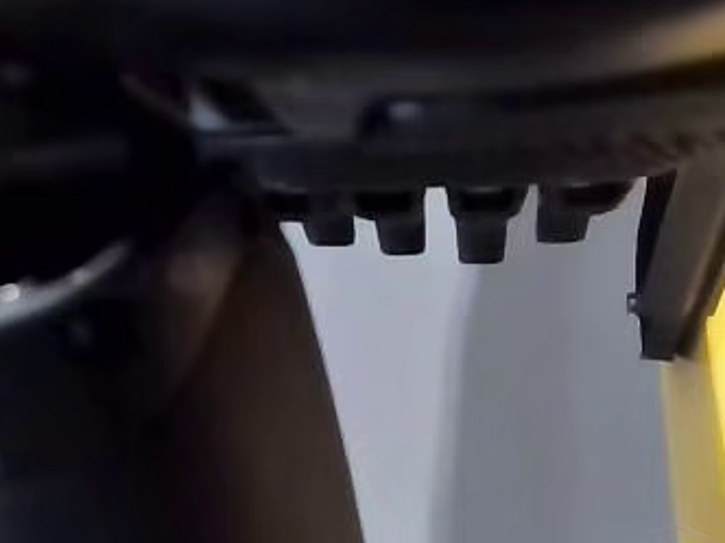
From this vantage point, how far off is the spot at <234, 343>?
Approximately 5.6 cm.
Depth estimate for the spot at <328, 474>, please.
It's about 6.8 cm away.
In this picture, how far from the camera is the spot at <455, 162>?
Its depth is about 6.5 cm.
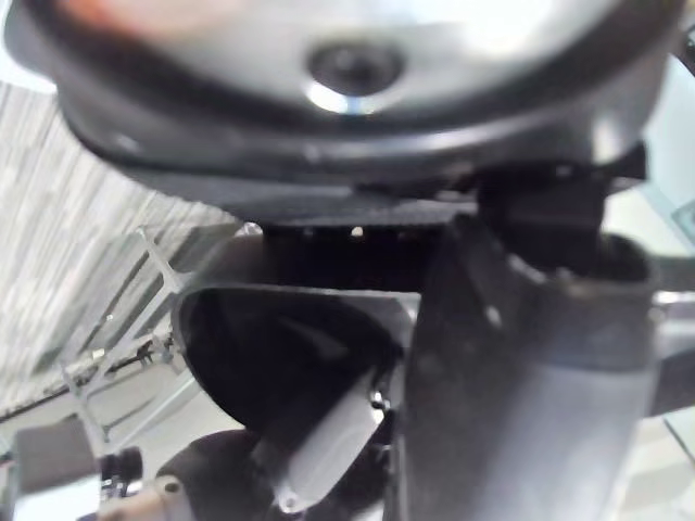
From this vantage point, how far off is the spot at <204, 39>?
Approximately 4.0 cm.
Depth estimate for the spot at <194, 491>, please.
It's about 14.6 cm away.
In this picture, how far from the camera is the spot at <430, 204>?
Its depth is about 6.5 cm.
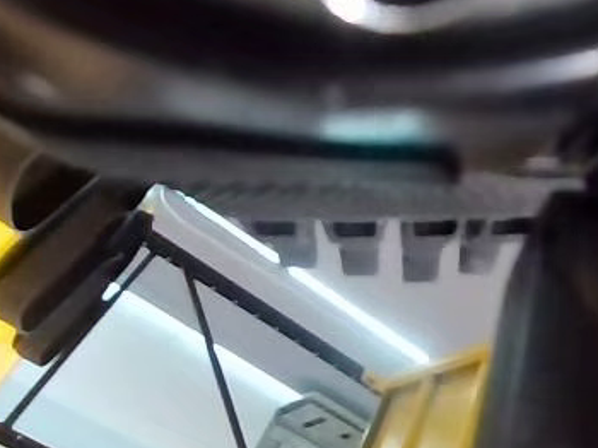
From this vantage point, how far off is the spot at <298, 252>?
Approximately 11.4 cm.
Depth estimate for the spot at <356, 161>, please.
It's about 5.8 cm away.
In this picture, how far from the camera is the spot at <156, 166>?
Its depth is about 6.4 cm.
